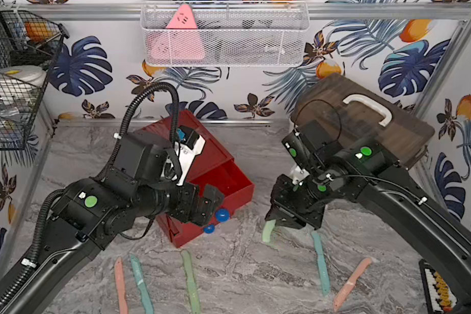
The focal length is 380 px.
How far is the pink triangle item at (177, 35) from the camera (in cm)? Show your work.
Actual size: about 11.6 cm
Edge pixels: (177, 10), (177, 60)
Size in the image = 60 - 10 = 50 px
Distance from the camera = focal length * actual size / size in the image = 380 * 11.6 / 50 = 88.2 cm
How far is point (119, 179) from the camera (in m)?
0.508
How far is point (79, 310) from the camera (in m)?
0.869
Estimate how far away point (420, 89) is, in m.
1.172
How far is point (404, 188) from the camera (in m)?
0.494
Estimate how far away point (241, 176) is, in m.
0.844
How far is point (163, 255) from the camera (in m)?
0.950
